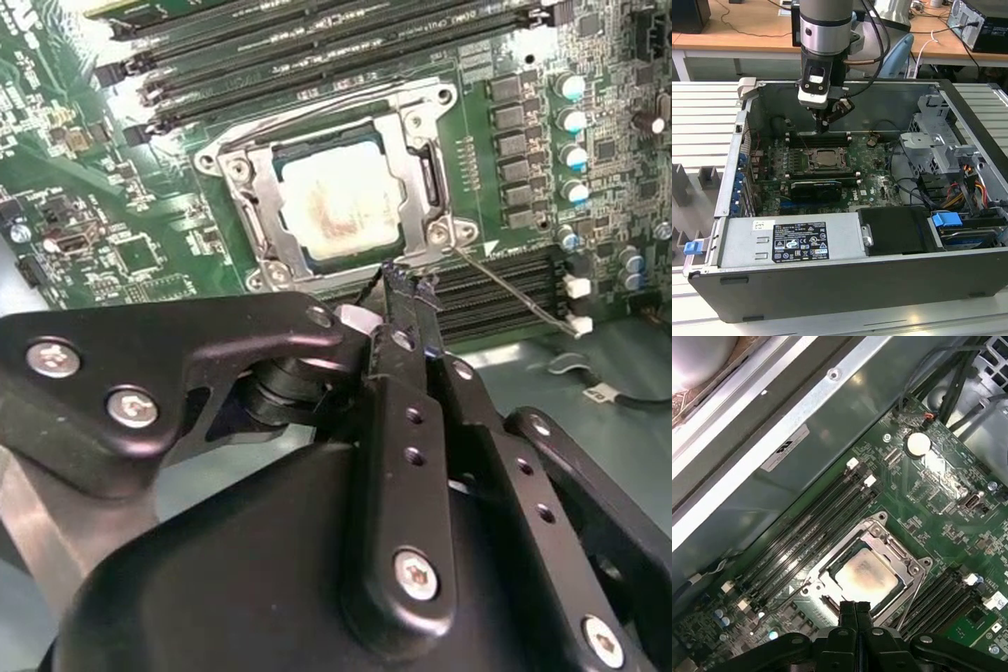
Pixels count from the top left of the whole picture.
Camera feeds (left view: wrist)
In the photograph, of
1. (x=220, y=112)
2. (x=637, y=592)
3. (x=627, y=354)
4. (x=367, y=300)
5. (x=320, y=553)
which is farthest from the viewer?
(x=627, y=354)

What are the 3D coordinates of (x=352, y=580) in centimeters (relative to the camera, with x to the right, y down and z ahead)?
(0.2, 2.7, 6.2)

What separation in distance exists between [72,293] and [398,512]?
0.227 m

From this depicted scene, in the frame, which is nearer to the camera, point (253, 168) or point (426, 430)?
point (426, 430)

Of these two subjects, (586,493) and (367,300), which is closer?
(586,493)

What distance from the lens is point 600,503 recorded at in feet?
0.321

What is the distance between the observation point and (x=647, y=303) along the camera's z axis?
0.249 metres

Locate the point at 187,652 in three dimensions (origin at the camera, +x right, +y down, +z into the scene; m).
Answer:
(-0.014, 0.029, 0.051)

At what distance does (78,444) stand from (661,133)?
0.229 m

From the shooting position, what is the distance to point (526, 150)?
211 mm

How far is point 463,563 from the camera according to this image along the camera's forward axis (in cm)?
7.6

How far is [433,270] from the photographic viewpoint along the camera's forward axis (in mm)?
243

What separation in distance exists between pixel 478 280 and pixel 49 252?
7.08 inches

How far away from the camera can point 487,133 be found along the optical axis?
0.209 meters

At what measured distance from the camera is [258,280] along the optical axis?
0.815 feet

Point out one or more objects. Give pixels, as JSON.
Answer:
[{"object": "thin wire lever", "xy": [507, 287]}]

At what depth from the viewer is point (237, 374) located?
3.82 inches

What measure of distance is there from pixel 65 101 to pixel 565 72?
183 millimetres
